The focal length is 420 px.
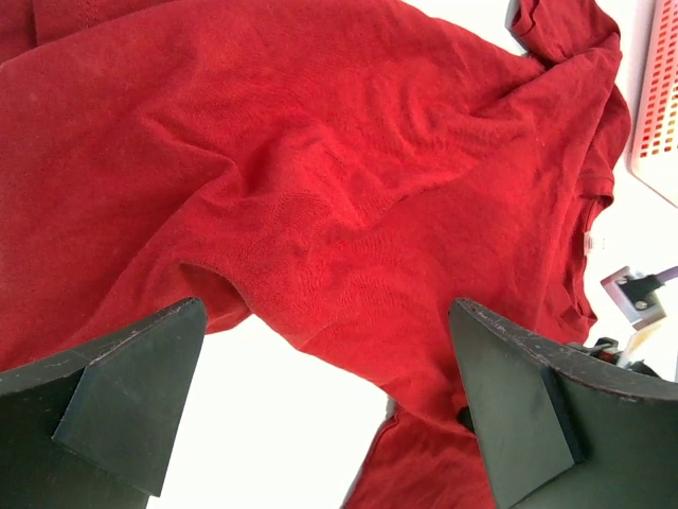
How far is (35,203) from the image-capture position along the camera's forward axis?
179 millimetres

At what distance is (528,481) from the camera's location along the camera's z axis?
9.0 centimetres

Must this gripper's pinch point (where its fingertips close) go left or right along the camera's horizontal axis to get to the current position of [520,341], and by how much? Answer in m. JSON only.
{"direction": "right", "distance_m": 0.048}

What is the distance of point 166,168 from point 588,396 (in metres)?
0.19

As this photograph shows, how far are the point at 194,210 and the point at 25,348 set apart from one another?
10.0 centimetres

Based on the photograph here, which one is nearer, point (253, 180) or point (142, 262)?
point (142, 262)

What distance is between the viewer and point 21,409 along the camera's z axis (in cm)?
6.6

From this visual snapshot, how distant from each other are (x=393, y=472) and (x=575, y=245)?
30.9 centimetres

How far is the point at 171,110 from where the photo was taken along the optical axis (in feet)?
0.64

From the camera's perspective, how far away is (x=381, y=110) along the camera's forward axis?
29.7 centimetres

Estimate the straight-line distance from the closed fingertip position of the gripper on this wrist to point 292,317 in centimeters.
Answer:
8.3

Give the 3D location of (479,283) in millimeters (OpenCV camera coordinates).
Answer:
(122, 21, 369)

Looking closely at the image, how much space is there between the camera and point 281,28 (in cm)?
22.9

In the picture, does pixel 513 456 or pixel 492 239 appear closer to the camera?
pixel 513 456

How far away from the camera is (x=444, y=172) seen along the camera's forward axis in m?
0.33

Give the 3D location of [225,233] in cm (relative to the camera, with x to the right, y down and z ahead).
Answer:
(-5.8, -1.3, 20.4)

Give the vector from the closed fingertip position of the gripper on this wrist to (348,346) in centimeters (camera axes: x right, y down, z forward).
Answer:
(1.0, 3.9, 11.8)

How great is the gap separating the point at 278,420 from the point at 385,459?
0.334 ft

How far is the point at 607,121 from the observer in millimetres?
441

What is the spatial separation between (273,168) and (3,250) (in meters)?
0.13

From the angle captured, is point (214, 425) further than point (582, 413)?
Yes

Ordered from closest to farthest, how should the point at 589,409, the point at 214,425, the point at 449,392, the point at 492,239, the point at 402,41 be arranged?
1. the point at 589,409
2. the point at 214,425
3. the point at 402,41
4. the point at 449,392
5. the point at 492,239

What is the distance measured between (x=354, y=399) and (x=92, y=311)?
7.29 inches

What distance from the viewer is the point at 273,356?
271 millimetres

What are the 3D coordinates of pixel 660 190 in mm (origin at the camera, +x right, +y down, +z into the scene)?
(421, -93, 542)

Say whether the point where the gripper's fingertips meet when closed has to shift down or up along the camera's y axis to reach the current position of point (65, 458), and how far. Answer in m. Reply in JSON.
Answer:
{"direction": "down", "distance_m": 0.020}

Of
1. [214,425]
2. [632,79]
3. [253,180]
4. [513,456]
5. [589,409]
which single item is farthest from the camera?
[632,79]
